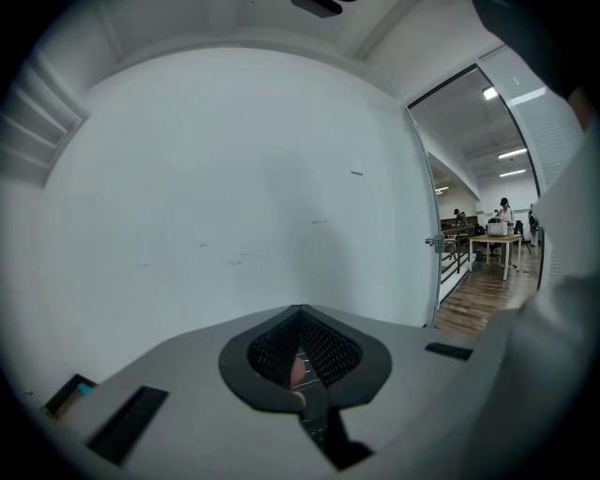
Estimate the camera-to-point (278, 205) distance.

23.3 in

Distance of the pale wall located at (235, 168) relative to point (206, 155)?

5.7 in

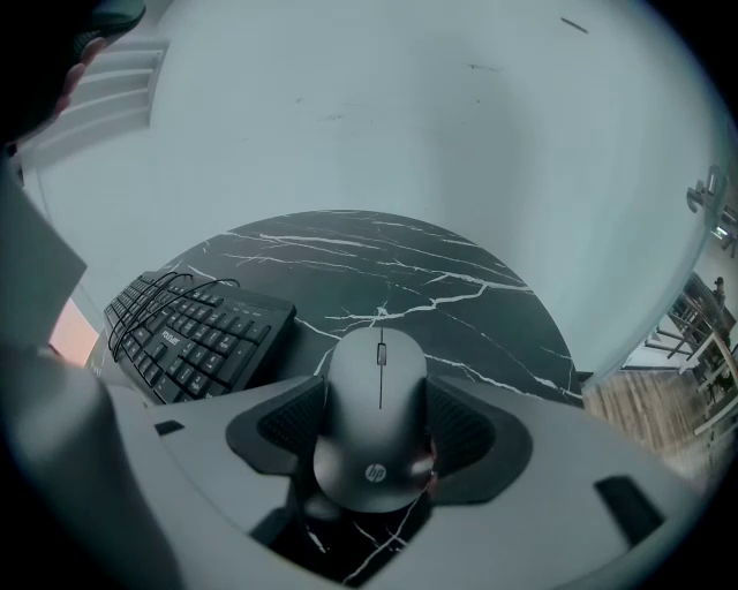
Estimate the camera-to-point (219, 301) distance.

6.0 in

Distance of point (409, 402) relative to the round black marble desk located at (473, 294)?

7.0 in

